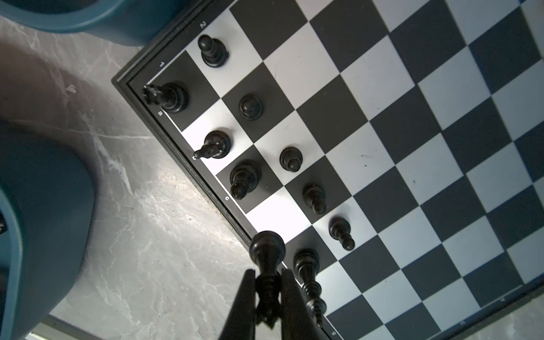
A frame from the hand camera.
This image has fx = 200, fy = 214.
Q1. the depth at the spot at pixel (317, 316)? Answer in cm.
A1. Approximately 12.2 cm.

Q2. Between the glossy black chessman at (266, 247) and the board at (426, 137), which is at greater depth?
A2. The board.

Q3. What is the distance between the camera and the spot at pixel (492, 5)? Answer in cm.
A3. Approximately 12.5 cm.

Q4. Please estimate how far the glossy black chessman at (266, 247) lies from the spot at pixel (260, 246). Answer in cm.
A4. Approximately 0.3 cm.

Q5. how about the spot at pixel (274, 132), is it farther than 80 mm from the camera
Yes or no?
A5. Yes.

